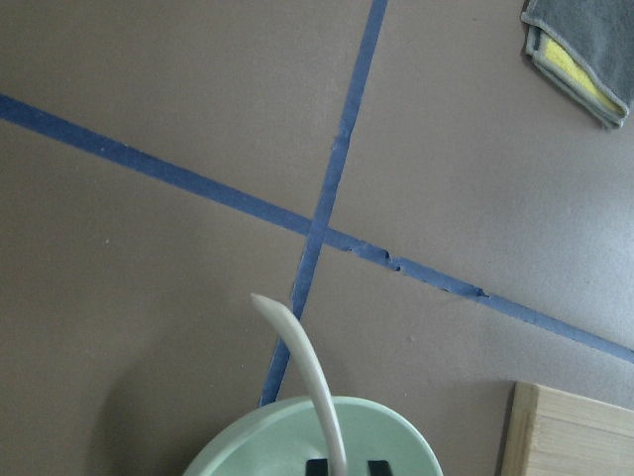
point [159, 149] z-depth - 217 mm.
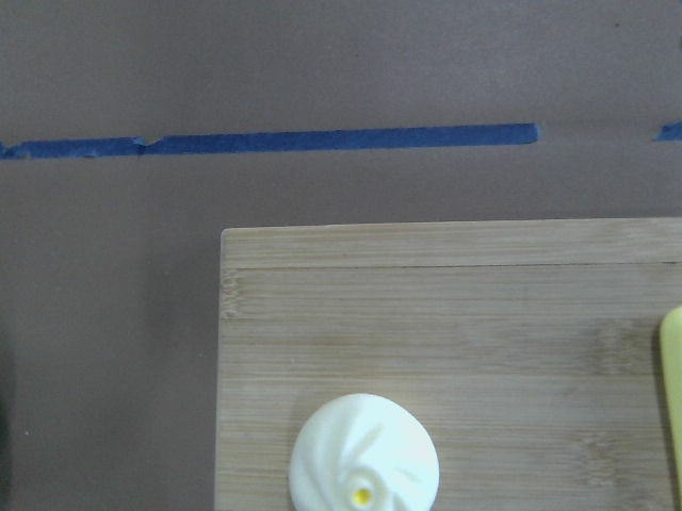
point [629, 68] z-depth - 232 mm.
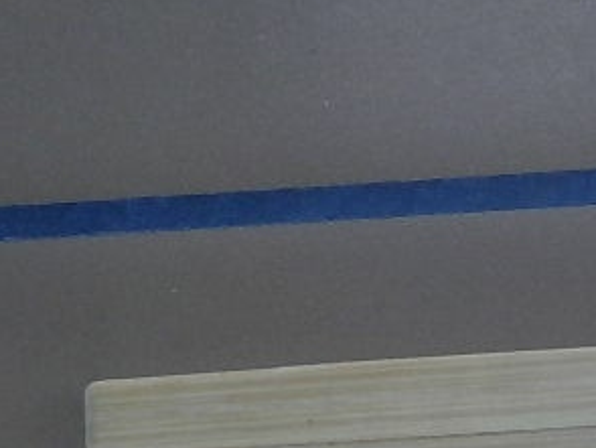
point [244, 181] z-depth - 265 mm.
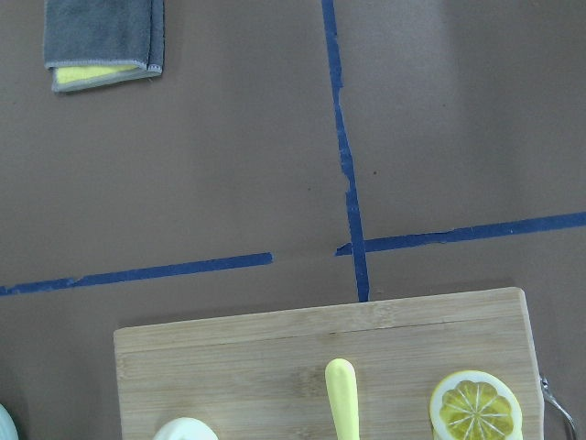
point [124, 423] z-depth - 360 mm.
